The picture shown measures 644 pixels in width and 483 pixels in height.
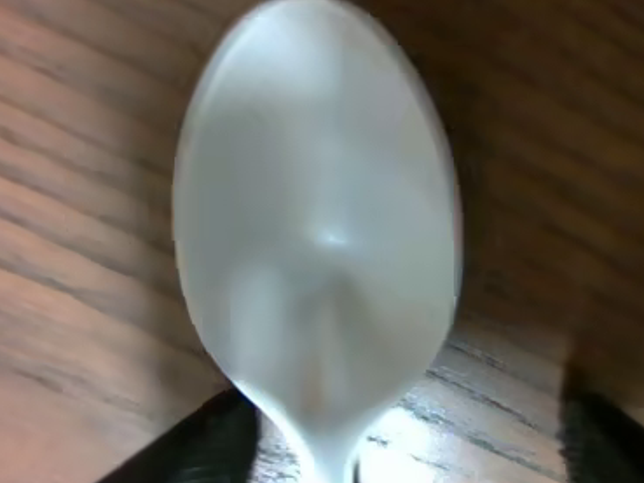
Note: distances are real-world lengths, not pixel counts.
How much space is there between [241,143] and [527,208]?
0.04 metres

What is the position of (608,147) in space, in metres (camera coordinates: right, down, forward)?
(0.042, -0.014, 0.077)

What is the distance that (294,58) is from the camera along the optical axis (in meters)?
0.07

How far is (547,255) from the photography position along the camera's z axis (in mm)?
84

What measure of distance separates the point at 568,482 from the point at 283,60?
8.1 centimetres

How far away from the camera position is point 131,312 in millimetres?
96

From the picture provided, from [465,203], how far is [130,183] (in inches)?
1.97

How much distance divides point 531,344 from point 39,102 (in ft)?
0.27

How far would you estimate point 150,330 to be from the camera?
0.10 m

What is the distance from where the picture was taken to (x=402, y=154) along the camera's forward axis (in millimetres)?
75

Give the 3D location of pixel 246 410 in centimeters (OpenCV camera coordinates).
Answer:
(-1.2, 2.8, 9.7)

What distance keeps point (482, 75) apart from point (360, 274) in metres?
0.03

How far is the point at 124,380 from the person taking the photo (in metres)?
0.10

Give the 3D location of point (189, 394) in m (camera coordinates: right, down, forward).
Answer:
(-0.022, 0.026, 0.100)

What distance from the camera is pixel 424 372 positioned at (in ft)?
0.28

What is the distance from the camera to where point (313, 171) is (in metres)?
0.08

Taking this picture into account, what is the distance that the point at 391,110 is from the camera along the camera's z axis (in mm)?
73

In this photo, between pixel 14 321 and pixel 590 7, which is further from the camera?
pixel 14 321

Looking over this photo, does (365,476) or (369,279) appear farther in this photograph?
(365,476)

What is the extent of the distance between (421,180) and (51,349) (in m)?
0.07
